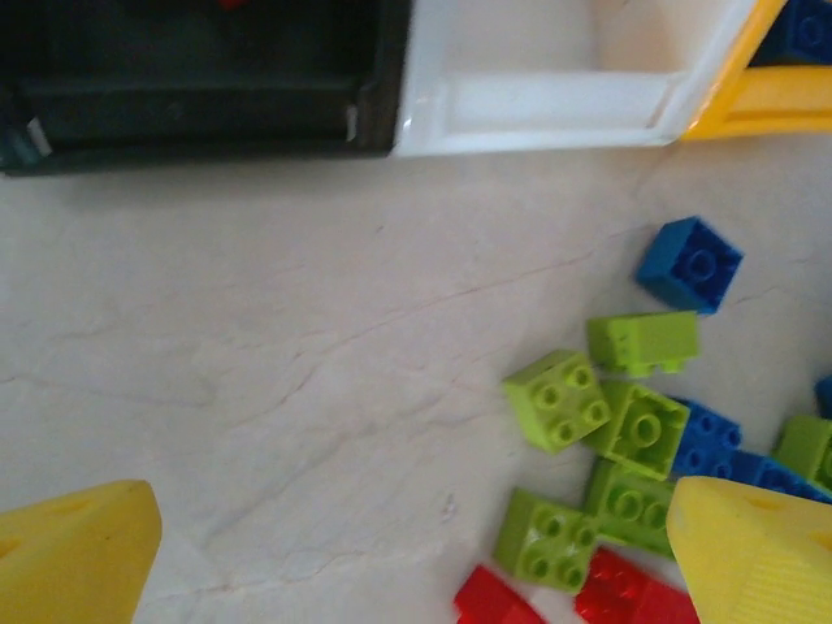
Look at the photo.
**Would moving the gripper rightward in the image take it from the blue brick at <798, 38> toward the longer lime brick at <555, 397>?**
no

**After swapping the positions of the blue brick at <798, 38> and the longer lime brick at <555, 397> in an editor, which side of the blue brick at <798, 38> is the longer lime brick at <555, 397> on, right or left?**
right

**If each object's y is its pixel distance from the top edge of the image, which is nearer zero, the blue brick at <798, 38> or the longer lime brick at <555, 397>?**
the blue brick

